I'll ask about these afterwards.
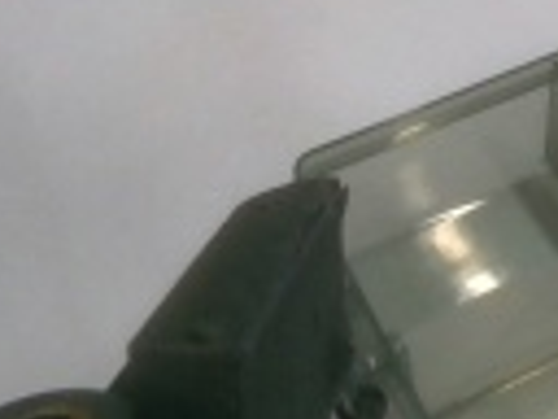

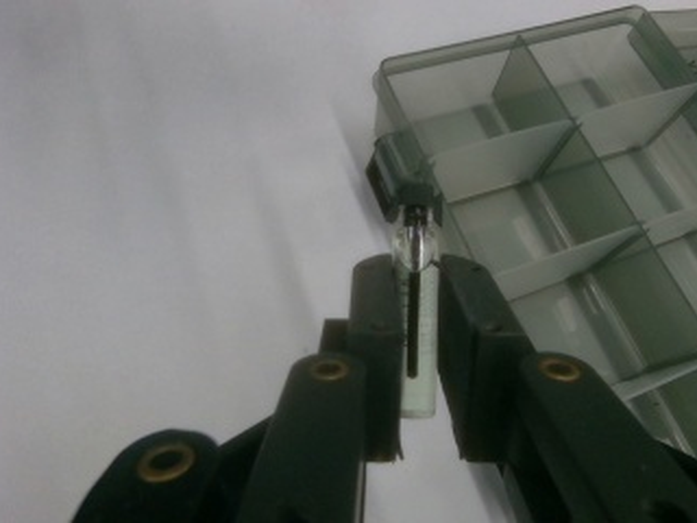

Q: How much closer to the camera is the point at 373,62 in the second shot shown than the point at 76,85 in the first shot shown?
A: 4.4 cm.
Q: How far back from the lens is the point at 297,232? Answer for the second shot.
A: 20.2 cm.
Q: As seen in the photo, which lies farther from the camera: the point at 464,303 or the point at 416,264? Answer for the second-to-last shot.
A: The point at 416,264.
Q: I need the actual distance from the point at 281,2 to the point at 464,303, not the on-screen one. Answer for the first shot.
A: 14.7 cm.
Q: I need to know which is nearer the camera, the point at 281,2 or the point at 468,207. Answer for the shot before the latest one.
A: The point at 468,207.
